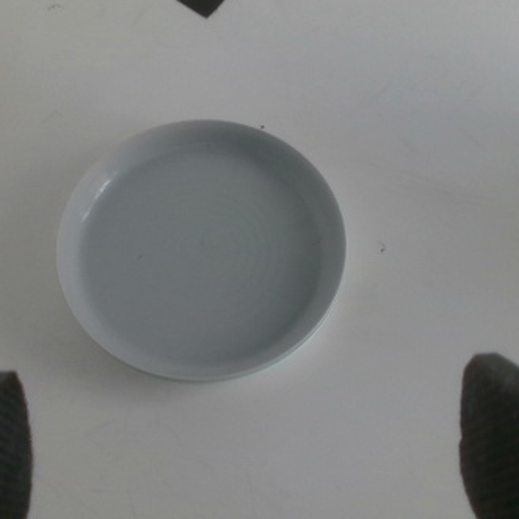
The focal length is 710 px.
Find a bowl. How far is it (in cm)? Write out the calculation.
Pixel: (201, 248)
Opposite edges: (57, 250), (345, 250)
Span in the image = 345 - 57 = 288 px
Actual span ~ 18.1 cm
Depth = focal length * actual span / span in the image = 710 * 18.1 / 288 = 44.6 cm
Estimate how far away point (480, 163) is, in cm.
50.7
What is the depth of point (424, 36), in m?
0.571
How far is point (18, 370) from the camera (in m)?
0.448
